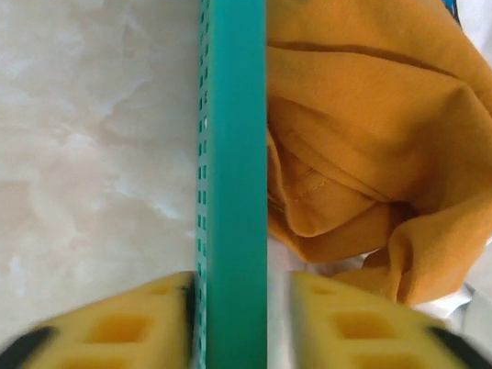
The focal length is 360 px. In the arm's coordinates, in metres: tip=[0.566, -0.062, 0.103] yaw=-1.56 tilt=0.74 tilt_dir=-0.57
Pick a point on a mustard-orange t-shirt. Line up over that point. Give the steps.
Mustard-orange t-shirt: at (377, 139)
Spot straight below the gripper: (242, 289)
Gap right in the picture ≈ 0.085 m
Gap up in the picture ≈ 0.051 m
Picture right, in the arm's axes = (cos(yaw), sin(yaw)) = (cos(-1.56), sin(-1.56)) = (0.011, -1.000)
Picture up, in the arm's axes = (-sin(yaw), cos(yaw)) = (1.000, 0.011)
Move = gap right * picture right + gap up * picture up = 0.085 * (0.011, -1.000) + 0.051 * (1.000, 0.011) = (0.052, -0.084) m
Target = tip + move = (0.566, -0.062) + (0.052, -0.084) = (0.618, -0.146) m
Distance to move = sqrt(0.052^2 + (-0.084)^2) = 0.099 m
Lined up already (within 0.02 m)? 0.099 >= 0.02, so no
